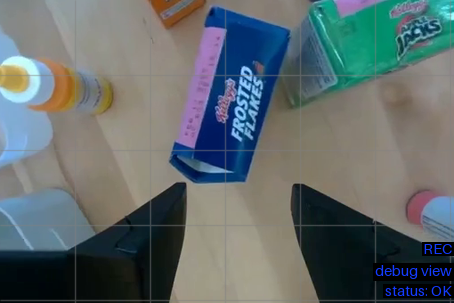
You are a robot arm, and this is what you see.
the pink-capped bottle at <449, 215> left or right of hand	Right
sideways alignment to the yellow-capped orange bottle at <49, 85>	11 centimeters left
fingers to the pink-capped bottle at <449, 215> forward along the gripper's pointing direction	8 centimeters
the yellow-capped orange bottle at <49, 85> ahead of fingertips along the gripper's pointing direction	8 centimeters
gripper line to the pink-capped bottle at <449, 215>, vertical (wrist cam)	6 centimeters down
